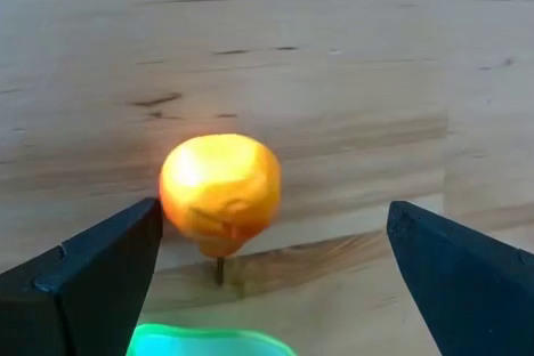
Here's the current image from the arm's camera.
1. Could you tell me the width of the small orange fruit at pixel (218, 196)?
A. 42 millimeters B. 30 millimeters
B
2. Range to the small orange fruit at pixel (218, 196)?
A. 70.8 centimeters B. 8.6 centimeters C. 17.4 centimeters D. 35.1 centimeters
B
